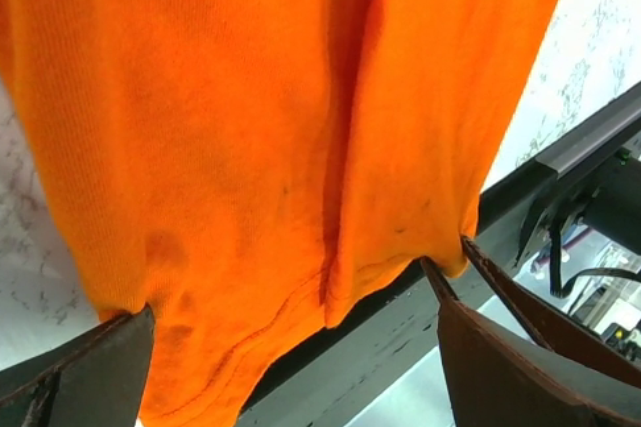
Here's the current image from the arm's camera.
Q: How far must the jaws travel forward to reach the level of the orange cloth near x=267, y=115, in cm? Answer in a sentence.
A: The forward offset of the orange cloth near x=267, y=115 from the gripper's fingertips along the tool axis is 3.2 cm.
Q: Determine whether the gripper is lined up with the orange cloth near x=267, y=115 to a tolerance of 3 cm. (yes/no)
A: No
